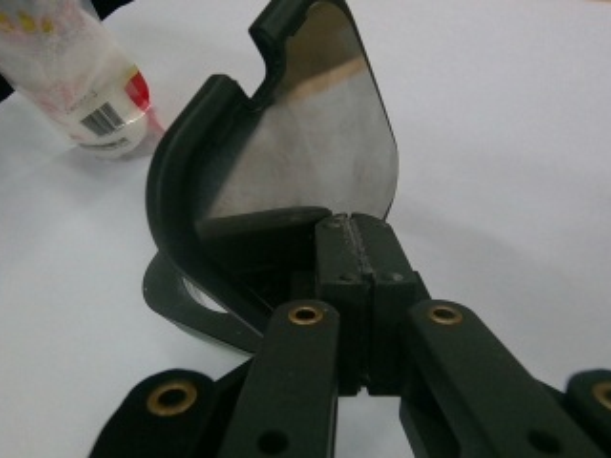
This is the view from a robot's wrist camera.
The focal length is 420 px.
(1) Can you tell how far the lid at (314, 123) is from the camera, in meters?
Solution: 0.10 meters
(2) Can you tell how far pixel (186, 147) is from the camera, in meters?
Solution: 0.08 meters
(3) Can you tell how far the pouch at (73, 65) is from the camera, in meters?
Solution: 0.27 meters
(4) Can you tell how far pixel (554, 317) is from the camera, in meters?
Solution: 0.18 meters
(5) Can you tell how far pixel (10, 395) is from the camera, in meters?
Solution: 0.25 meters
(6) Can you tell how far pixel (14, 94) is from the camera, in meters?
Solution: 0.48 meters
